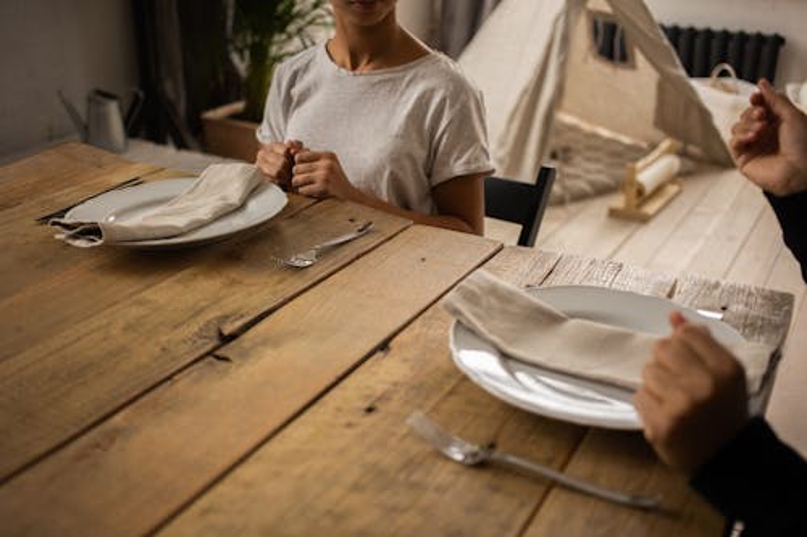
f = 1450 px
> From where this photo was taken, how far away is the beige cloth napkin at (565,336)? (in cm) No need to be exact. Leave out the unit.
119
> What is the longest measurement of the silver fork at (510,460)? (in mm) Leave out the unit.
198
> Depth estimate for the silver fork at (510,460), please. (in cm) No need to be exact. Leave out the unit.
107
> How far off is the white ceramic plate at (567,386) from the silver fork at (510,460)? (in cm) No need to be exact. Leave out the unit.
10
